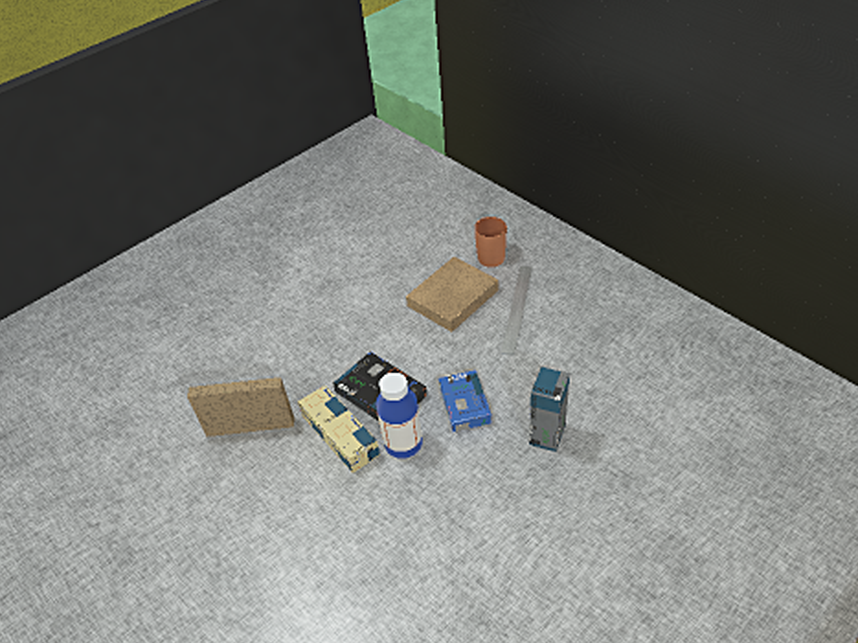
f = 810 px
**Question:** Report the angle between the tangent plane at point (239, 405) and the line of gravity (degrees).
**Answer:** 0 deg

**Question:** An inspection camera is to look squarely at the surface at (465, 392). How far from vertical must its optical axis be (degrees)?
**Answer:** 0 deg

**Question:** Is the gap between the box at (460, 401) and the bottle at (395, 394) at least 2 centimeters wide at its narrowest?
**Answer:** yes

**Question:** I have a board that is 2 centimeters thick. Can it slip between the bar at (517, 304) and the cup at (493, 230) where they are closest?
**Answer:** yes

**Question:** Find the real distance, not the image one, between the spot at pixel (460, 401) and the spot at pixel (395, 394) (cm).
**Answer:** 13 centimeters

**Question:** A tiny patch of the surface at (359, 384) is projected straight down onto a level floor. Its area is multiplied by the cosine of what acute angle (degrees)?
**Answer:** 1 deg

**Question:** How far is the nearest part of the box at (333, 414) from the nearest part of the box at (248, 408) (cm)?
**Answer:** 1 centimeter

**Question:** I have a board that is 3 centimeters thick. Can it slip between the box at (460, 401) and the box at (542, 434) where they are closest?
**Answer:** yes

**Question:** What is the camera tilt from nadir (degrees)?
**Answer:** 44 deg

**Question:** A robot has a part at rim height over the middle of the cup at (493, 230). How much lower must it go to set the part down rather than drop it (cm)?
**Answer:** 5 centimeters

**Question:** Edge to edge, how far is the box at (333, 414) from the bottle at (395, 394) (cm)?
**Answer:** 1 centimeter

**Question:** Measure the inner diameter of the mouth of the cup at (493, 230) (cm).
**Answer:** 4 centimeters

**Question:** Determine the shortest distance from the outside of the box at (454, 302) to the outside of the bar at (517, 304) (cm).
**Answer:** 2 centimeters

